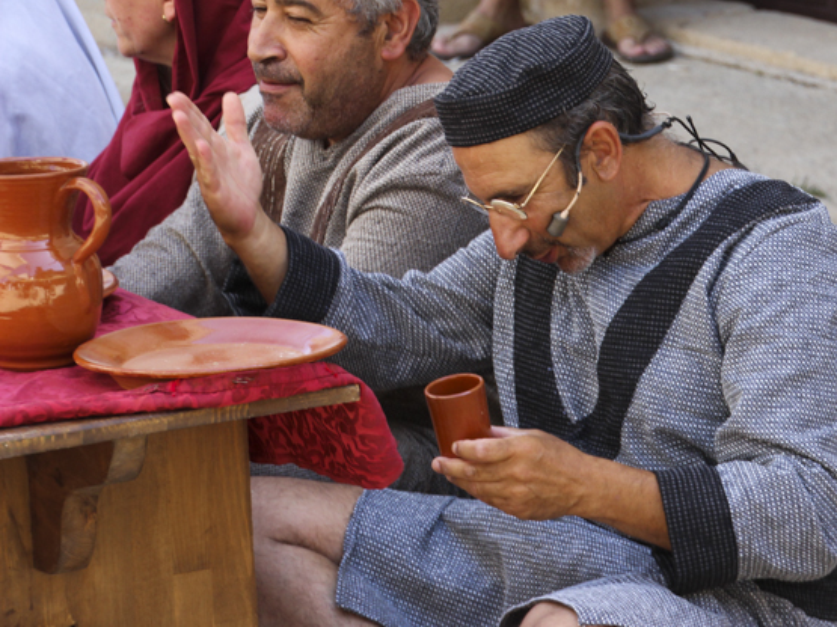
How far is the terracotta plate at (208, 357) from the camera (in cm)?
530.1
